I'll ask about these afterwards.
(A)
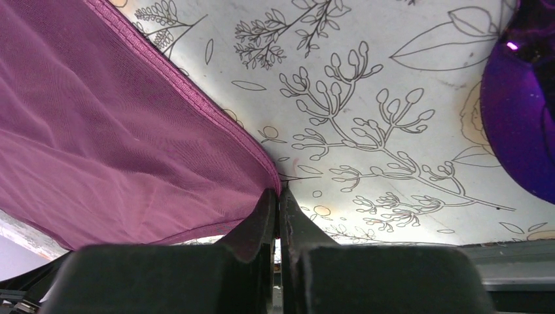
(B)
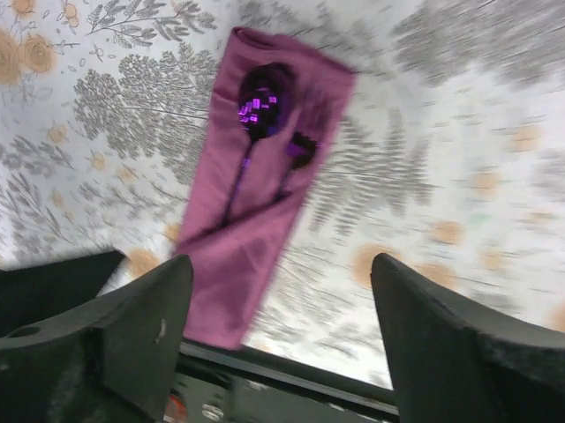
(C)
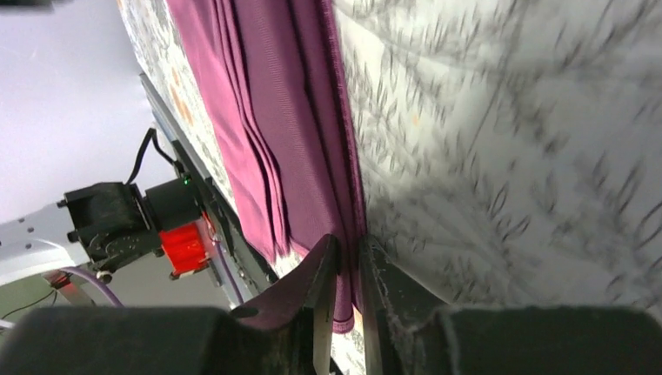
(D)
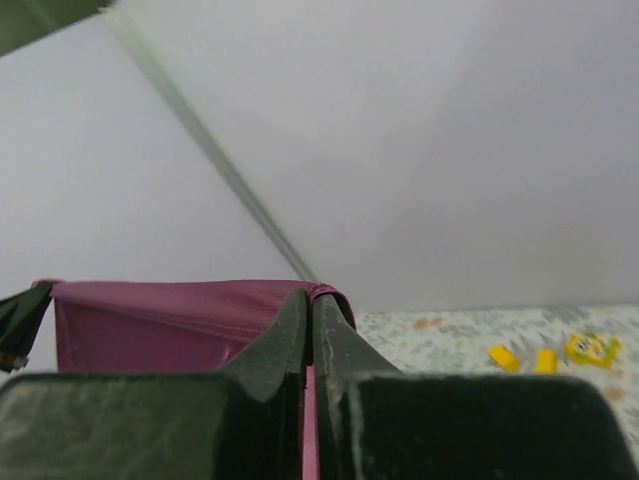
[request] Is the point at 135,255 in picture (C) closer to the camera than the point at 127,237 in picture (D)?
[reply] Yes.
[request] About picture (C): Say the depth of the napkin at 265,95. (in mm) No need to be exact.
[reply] 161
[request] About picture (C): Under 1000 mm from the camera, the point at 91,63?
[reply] Yes.
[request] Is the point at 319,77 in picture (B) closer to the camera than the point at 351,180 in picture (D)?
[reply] Yes.
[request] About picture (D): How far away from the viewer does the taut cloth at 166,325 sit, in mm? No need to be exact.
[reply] 256
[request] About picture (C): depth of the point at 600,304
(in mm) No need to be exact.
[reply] 71
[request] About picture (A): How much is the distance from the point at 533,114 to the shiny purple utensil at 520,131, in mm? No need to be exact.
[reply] 6
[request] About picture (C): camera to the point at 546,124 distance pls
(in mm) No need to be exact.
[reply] 68
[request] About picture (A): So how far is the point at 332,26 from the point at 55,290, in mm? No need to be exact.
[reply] 85
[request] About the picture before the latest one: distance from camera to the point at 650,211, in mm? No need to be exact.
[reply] 58
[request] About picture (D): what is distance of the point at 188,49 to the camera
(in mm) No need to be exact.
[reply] 874
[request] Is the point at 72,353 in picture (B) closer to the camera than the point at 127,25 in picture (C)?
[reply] Yes.
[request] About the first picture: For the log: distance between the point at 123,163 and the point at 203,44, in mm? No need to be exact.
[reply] 115
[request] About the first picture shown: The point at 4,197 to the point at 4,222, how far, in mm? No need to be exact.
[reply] 181
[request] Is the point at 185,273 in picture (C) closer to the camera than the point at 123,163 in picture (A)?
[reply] No.
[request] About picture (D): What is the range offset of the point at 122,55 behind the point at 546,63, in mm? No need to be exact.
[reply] 360
